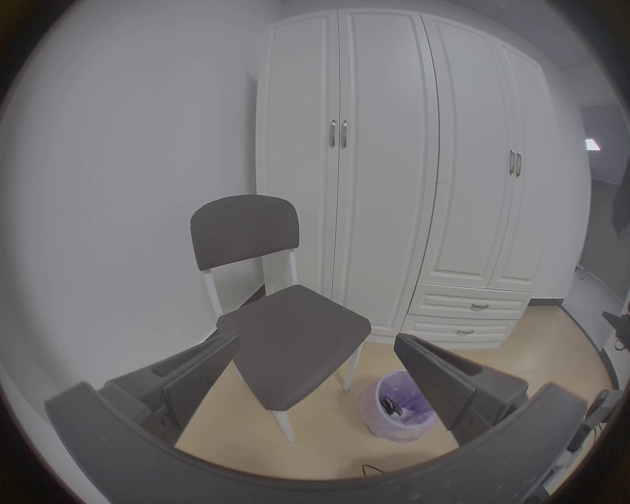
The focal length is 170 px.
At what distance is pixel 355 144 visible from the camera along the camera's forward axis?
1.951 feet

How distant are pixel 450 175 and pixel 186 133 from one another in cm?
109.3

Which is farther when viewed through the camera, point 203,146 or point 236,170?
point 236,170

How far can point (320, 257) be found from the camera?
809mm

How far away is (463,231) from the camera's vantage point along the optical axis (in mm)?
574

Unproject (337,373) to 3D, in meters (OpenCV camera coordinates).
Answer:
(0.113, 0.605, 0.734)

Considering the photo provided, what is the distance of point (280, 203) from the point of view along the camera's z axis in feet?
1.96

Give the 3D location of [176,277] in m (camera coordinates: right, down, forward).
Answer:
(-0.600, 0.108, 0.608)

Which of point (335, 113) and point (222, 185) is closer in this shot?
point (335, 113)

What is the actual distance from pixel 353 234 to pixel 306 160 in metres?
0.38

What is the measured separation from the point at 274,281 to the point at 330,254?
0.37 m

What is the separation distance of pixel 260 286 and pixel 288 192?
2.569 ft

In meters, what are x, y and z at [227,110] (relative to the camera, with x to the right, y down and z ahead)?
(-0.463, -0.758, 0.673)

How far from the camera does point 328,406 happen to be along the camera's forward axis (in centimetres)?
57.5

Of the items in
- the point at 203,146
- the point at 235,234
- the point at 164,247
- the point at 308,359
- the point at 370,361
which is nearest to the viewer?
the point at 308,359

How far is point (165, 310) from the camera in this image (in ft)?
1.81

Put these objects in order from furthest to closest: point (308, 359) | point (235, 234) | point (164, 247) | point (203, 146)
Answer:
point (203, 146) > point (164, 247) > point (235, 234) > point (308, 359)

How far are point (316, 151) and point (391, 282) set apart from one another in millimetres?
667

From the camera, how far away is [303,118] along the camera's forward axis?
60.4 centimetres

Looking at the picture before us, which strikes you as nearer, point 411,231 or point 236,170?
point 411,231

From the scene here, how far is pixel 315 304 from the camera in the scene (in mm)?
594

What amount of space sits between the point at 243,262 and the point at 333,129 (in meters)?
0.89

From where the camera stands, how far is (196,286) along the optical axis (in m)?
0.72
